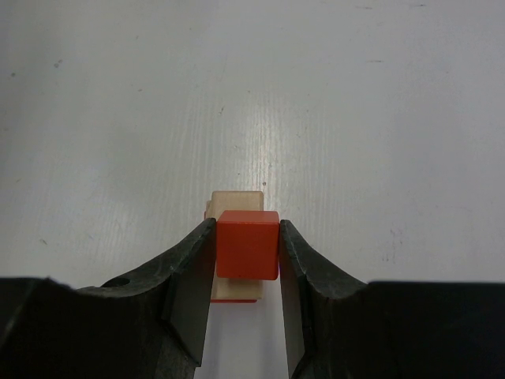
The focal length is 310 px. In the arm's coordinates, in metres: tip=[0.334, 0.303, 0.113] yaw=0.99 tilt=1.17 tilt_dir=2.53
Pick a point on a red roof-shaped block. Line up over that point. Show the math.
Red roof-shaped block: at (248, 243)
Spot straight below the gripper: (247, 227)
Offset right in the picture ≈ 0.001 m
Offset up in the picture ≈ -0.007 m
Picture right, in the arm's axes = (cos(yaw), sin(yaw)) = (cos(0.99), sin(0.99)) = (0.549, 0.836)
Picture up, in the arm's axes = (-sin(yaw), cos(yaw)) = (-0.836, 0.549)
Move = offset right × picture right + offset up × picture up = 0.001 × (0.549, 0.836) + (-0.007) × (-0.836, 0.549) = (0.006, -0.003) m
New position = tip + move = (0.334, 0.303) + (0.006, -0.003) = (0.340, 0.300) m
Length of the move = √(0.006² + (-0.003)²) = 0.007 m
Lined up before the move (within 0.02 m)? 0.007 < 0.02, so yes
